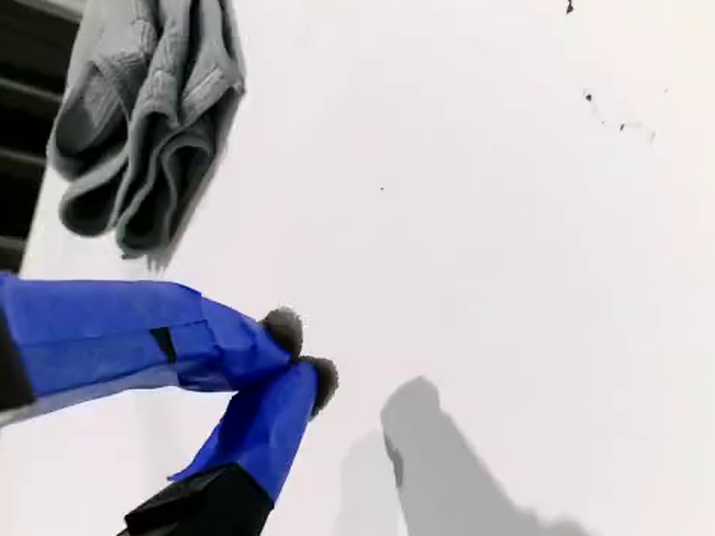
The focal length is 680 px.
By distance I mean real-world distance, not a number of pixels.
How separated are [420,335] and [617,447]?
0.189 ft

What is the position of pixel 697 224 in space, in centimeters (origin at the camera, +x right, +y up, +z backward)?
(4.9, 0.6, -9.9)

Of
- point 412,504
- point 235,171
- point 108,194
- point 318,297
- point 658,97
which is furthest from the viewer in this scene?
point 108,194

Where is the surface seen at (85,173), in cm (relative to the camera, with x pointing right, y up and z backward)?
(-14.6, 5.1, -37.3)

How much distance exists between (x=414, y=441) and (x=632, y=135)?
77 millimetres

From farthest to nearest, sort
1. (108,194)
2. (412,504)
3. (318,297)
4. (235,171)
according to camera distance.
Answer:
(108,194)
(235,171)
(318,297)
(412,504)

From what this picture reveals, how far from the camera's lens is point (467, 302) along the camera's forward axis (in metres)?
0.140

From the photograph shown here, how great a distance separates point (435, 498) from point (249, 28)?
218mm

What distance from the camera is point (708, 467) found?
91mm

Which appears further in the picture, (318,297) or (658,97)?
(318,297)

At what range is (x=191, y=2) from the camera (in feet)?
1.132

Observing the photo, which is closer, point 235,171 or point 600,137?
point 600,137

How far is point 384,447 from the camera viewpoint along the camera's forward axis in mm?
158

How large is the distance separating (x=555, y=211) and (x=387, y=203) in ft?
0.197

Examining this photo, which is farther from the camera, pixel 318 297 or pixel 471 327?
pixel 318 297

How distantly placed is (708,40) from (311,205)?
13.0cm

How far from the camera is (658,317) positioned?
101 mm

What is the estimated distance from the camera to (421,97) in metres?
0.169

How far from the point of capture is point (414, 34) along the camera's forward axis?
0.176 meters

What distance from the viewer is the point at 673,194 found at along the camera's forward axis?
0.337 ft

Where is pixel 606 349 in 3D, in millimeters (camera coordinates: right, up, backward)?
(40, -13, -108)

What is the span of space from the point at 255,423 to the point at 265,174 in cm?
15.0

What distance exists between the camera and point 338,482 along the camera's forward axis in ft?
0.569
